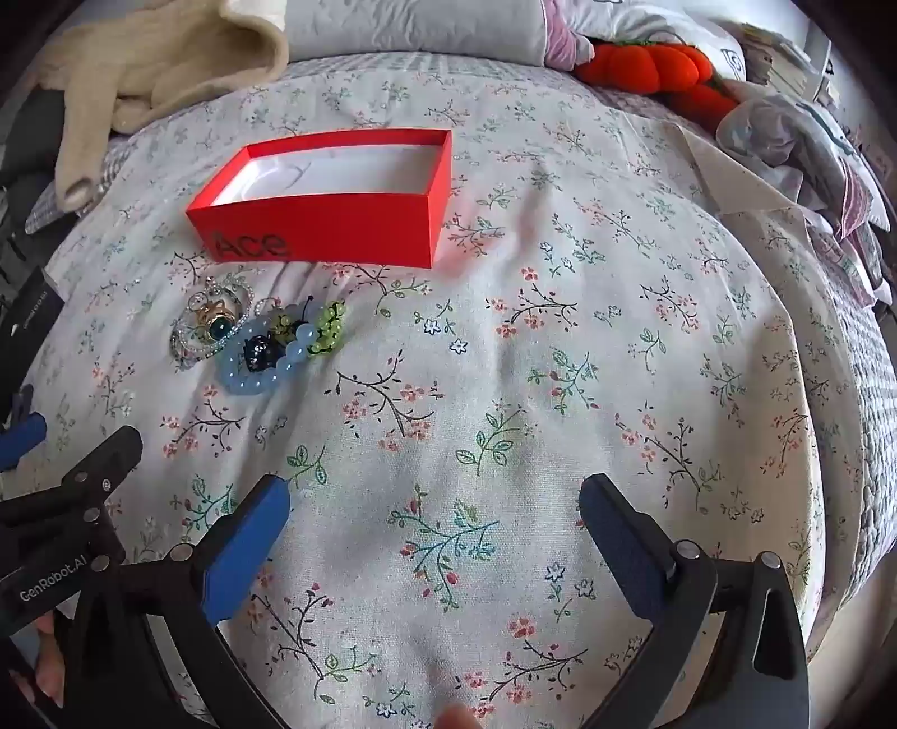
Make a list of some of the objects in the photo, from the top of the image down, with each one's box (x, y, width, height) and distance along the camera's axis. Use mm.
1. red box: [186, 128, 265, 140]; 163 mm
2. blue bead bracelet: [217, 301, 108, 94]; 179 mm

